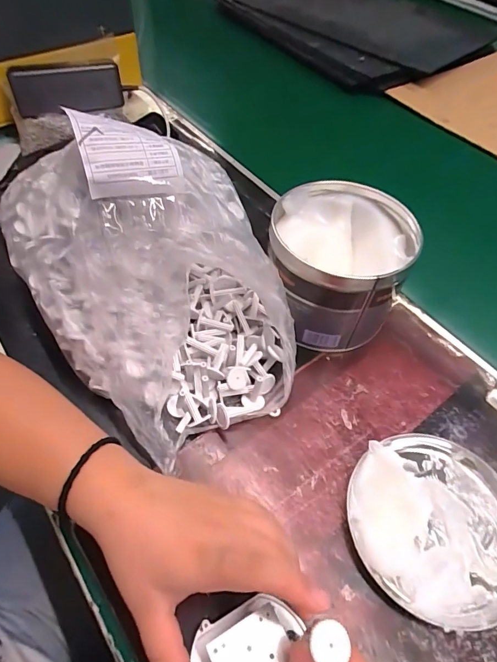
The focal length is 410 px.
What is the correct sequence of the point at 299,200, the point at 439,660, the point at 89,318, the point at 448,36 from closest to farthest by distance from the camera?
the point at 439,660 < the point at 89,318 < the point at 299,200 < the point at 448,36

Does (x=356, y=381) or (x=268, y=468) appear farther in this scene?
(x=356, y=381)

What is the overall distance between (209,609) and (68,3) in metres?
0.726

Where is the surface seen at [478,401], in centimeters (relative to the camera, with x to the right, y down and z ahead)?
(20.7, 6.5, 38.0)

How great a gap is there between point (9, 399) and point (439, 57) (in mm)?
1030

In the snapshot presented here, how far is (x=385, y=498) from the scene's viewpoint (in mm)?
304

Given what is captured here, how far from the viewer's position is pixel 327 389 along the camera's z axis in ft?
1.226

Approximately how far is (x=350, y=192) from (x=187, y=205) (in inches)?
6.35

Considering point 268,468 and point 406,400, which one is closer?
point 268,468

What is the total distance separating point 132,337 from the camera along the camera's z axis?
34.2 cm

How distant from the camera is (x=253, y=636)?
227mm

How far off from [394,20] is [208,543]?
3.325ft

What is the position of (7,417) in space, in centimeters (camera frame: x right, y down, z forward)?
(-18.2, 6.6, 30.7)

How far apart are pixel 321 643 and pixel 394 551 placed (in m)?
0.115

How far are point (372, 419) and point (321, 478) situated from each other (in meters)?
0.072

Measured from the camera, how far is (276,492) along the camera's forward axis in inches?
12.50

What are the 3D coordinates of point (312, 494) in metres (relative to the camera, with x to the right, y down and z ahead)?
(0.049, 0.126, 0.319)

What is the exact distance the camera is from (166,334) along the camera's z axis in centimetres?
35.1

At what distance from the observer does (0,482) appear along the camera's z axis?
0.281 m

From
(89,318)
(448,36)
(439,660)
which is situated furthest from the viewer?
(448,36)

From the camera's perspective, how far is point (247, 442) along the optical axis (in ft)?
1.117

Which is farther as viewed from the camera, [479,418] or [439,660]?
[479,418]

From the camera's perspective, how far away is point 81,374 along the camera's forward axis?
35.3 centimetres
